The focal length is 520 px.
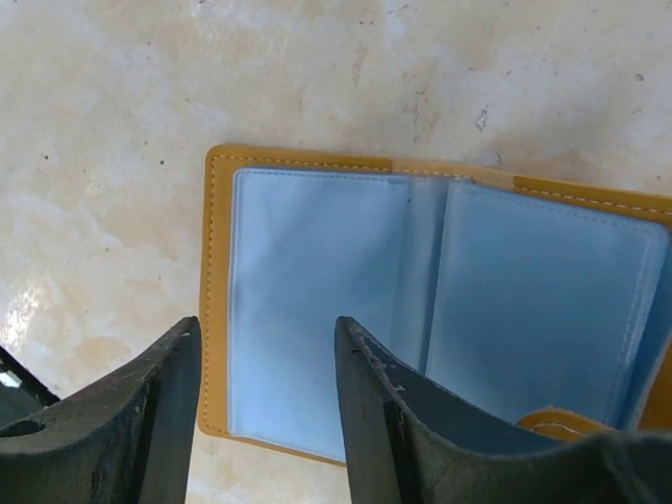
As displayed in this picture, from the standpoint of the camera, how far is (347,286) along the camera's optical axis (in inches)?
6.49

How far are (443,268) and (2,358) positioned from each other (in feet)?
0.580

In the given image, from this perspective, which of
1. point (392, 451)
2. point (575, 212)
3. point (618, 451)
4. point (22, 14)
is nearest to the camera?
point (618, 451)

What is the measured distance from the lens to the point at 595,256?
0.481 ft

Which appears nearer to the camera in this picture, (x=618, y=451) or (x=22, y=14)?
(x=618, y=451)

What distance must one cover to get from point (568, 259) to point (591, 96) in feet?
0.147

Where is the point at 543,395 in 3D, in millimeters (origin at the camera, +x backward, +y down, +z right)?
(-154, 41, 59)

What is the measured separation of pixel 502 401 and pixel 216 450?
104 mm

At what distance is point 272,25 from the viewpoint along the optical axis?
0.156 m

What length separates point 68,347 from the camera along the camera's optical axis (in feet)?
0.625

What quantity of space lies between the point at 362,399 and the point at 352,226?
68 millimetres

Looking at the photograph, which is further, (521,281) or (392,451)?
(521,281)

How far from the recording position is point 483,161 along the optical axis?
0.511 feet

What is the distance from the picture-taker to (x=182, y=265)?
0.176 metres

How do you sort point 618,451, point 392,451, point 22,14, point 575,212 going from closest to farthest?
1. point 618,451
2. point 392,451
3. point 575,212
4. point 22,14

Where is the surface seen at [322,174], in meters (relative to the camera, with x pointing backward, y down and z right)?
(-0.159, -0.024, -0.004)

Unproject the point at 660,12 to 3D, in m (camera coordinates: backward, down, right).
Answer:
(-0.143, -0.062, 0.083)

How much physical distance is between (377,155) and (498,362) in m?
0.071

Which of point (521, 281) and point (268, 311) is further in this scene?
point (268, 311)

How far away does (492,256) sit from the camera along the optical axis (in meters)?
0.152

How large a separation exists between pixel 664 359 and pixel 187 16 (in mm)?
171

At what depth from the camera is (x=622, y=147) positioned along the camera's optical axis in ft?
0.493

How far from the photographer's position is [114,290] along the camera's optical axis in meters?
0.182
